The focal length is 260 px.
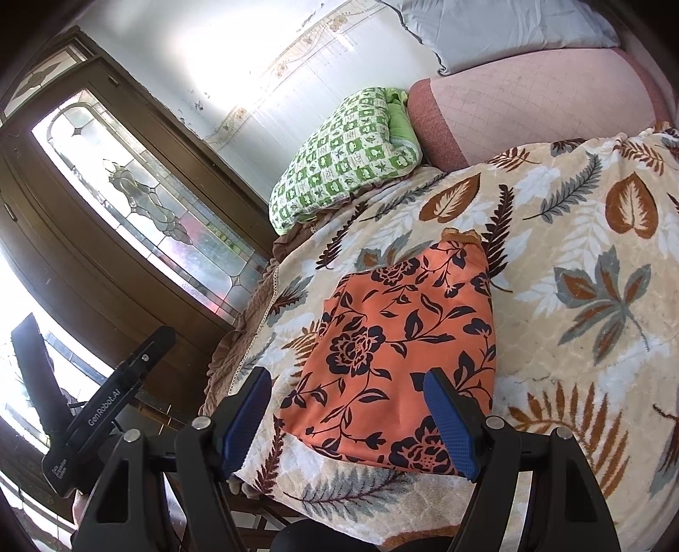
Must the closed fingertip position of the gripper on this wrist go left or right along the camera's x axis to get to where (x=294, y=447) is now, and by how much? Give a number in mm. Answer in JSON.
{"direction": "left", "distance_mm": 72}

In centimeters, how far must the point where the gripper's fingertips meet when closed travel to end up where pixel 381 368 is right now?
14.0

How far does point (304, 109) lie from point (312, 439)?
1.051 metres

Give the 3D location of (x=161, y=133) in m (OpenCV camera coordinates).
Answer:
(-0.833, -0.753, 0.783)

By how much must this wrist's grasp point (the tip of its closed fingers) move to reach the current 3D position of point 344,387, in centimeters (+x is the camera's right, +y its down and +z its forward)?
(-0.1, 6.2, 15.3)

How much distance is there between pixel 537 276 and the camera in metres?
0.261

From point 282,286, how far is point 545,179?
0.634 meters

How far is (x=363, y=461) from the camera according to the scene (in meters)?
0.230

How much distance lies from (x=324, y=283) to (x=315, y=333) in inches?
5.23

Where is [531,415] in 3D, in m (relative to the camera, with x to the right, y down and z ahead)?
(0.169, 0.105, 0.174)

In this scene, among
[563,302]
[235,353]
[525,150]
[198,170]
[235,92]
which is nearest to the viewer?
[563,302]

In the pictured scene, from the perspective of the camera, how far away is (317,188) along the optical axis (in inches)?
25.64

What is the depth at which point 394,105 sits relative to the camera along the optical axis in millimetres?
597

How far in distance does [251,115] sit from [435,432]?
123.0 cm

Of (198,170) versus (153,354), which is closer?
(153,354)

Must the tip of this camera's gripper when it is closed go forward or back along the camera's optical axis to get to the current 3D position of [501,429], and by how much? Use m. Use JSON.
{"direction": "back", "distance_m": 0.062}

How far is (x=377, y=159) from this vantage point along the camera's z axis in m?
0.532

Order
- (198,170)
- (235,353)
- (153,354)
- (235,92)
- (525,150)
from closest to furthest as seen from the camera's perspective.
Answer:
(153,354)
(525,150)
(235,353)
(235,92)
(198,170)

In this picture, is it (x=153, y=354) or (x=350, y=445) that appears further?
(x=350, y=445)

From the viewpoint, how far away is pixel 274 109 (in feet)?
2.717

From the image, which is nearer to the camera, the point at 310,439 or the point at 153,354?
the point at 153,354

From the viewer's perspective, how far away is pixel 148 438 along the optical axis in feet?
0.207

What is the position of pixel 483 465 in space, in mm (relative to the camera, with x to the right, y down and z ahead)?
(40, 48, 57)

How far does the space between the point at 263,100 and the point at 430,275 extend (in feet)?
3.335

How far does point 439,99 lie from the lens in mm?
463

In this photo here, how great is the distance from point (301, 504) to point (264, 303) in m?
0.496

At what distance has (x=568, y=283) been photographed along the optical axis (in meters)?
0.225
